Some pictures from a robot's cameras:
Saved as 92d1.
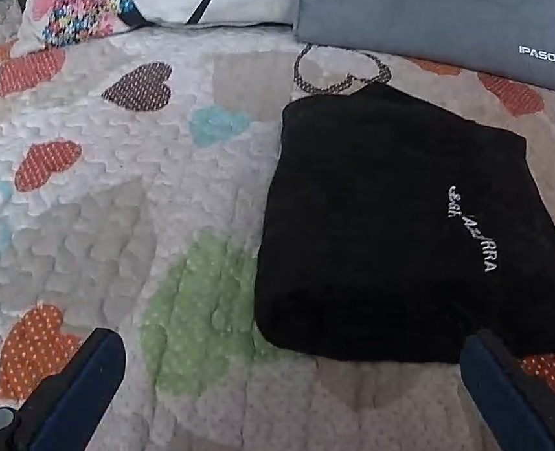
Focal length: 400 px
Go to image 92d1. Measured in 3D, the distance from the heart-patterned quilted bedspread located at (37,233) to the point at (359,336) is 21cm.
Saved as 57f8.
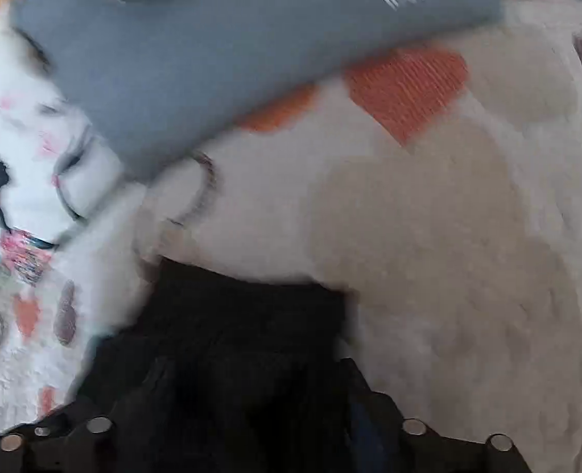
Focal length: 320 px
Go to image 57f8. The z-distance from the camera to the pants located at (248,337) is 13cm.
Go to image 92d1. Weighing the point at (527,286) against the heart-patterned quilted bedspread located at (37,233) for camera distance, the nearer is the point at (527,286).
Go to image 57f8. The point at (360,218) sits 15cm from the camera.
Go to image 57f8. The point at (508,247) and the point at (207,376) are 14cm apart.
